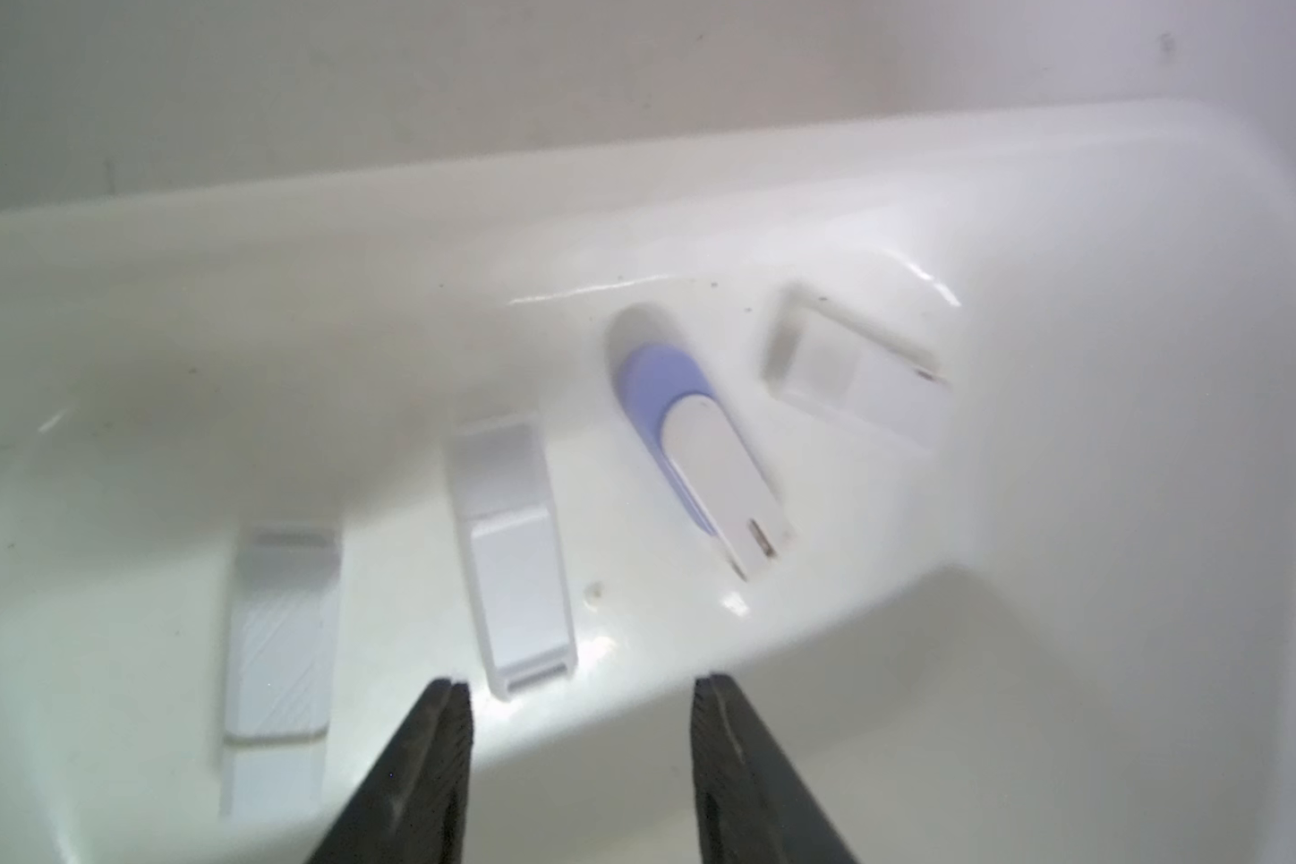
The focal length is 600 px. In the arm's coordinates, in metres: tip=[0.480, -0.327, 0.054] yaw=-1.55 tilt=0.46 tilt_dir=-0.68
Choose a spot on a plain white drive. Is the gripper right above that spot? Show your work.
Plain white drive: at (517, 551)
Where the gripper would land: (538, 592)
Gap right in the image ≈ -0.004 m
Gap up in the image ≈ 0.010 m
Image right, in the arm's axes = (cos(yaw), sin(yaw)) = (cos(-1.55), sin(-1.55)) = (0.021, -1.000)
Image up, in the arm's axes = (-sin(yaw), cos(yaw)) = (1.000, 0.021)
Move = gap right * image right + gap up * image up = -0.004 * (0.021, -1.000) + 0.010 * (1.000, 0.021) = (0.010, 0.004) m
New position = tip + move = (0.480, -0.327) + (0.010, 0.004) = (0.490, -0.323) m
Length of the move = sqrt(0.010^2 + 0.004^2) = 0.011 m
Lined up (within 0.02 m)? 0.011 < 0.02, so yes
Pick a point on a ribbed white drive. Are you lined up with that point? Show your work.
Ribbed white drive: at (287, 635)
Where the gripper would land: (538, 592)
Gap right in the image ≈ -0.049 m
Gap up in the image ≈ -0.001 m
Image right, in the arm's axes = (cos(yaw), sin(yaw)) = (cos(-1.55), sin(-1.55)) = (0.021, -1.000)
Image up, in the arm's axes = (-sin(yaw), cos(yaw)) = (1.000, 0.021)
Move = gap right * image right + gap up * image up = -0.049 * (0.021, -1.000) + (-0.001) * (1.000, 0.021) = (-0.002, 0.049) m
New position = tip + move = (0.480, -0.327) + (-0.002, 0.049) = (0.478, -0.278) m
Length of the move = sqrt((-0.002)^2 + 0.049^2) = 0.049 m
Lined up (within 0.02 m)? 0.049 >= 0.02, so no
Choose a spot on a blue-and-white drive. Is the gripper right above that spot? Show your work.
Blue-and-white drive: at (698, 449)
Where the gripper would land: (538, 592)
Gap right in the image ≈ 0.037 m
Gap up in the image ≈ 0.028 m
Image right, in the arm's axes = (cos(yaw), sin(yaw)) = (cos(-1.55), sin(-1.55)) = (0.021, -1.000)
Image up, in the arm's axes = (-sin(yaw), cos(yaw)) = (1.000, 0.021)
Move = gap right * image right + gap up * image up = 0.037 * (0.021, -1.000) + 0.028 * (1.000, 0.021) = (0.029, -0.036) m
New position = tip + move = (0.480, -0.327) + (0.029, -0.036) = (0.509, -0.363) m
Length of the move = sqrt(0.029^2 + (-0.036)^2) = 0.046 m
Lined up (within 0.02 m)? 0.046 >= 0.02, so no
